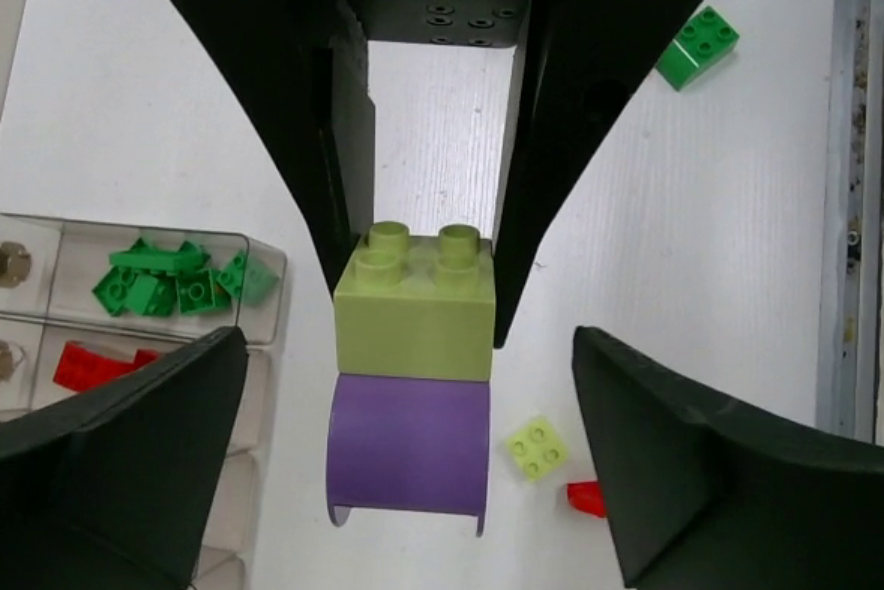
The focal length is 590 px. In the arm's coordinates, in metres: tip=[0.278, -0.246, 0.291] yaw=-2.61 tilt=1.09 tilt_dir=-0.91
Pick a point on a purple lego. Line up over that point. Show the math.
Purple lego: pixel (408, 443)
Going straight down, the gripper lands at: (404, 339)
Gap right in the picture ≈ 0.008 m
Gap up in the picture ≈ -0.023 m
Picture right, in the arm's axes = (cos(yaw), sin(yaw)) = (cos(-2.61), sin(-2.61)) = (-0.862, -0.507)
Picture up, in the arm's axes = (-sin(yaw), cos(yaw)) = (0.507, -0.862)
Move = gap right * picture right + gap up * picture up = 0.008 * (-0.862, -0.507) + (-0.023) * (0.507, -0.862) = (-0.019, 0.016) m
Goal = tip + move = (0.278, -0.246) + (-0.019, 0.016) = (0.259, -0.230) m
Length of the move = sqrt((-0.019)^2 + 0.016^2) = 0.025 m
Lined up before the move (within 0.02 m)? 0.025 >= 0.02, so no
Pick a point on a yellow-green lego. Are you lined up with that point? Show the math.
Yellow-green lego: pixel (414, 298)
Going straight down, the gripper lands at: (404, 339)
Gap right in the picture ≈ 0.012 m
Gap up in the picture ≈ 0.006 m
Picture right, in the arm's axes = (cos(yaw), sin(yaw)) = (cos(-2.61), sin(-2.61)) = (-0.862, -0.507)
Picture up, in the arm's axes = (-sin(yaw), cos(yaw)) = (0.507, -0.862)
Move = gap right * picture right + gap up * picture up = 0.012 * (-0.862, -0.507) + 0.006 * (0.507, -0.862) = (-0.007, -0.011) m
Goal = tip + move = (0.278, -0.246) + (-0.007, -0.011) = (0.271, -0.257) m
Length of the move = sqrt((-0.007)^2 + (-0.011)^2) = 0.013 m
Lined up (within 0.02 m)? 0.013 < 0.02, so yes
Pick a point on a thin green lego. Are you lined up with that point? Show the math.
Thin green lego: pixel (704, 41)
Going straight down, the gripper lands at: (404, 339)
Gap right in the picture ≈ 0.135 m
Gap up in the picture ≈ 0.213 m
Picture right, in the arm's axes = (cos(yaw), sin(yaw)) = (cos(-2.61), sin(-2.61)) = (-0.862, -0.507)
Picture up, in the arm's axes = (-sin(yaw), cos(yaw)) = (0.507, -0.862)
Move = gap right * picture right + gap up * picture up = 0.135 * (-0.862, -0.507) + 0.213 * (0.507, -0.862) = (-0.008, -0.252) m
Goal = tip + move = (0.278, -0.246) + (-0.008, -0.252) = (0.270, -0.498) m
Length of the move = sqrt((-0.008)^2 + (-0.252)^2) = 0.252 m
Lined up (within 0.02 m)? 0.252 >= 0.02, so no
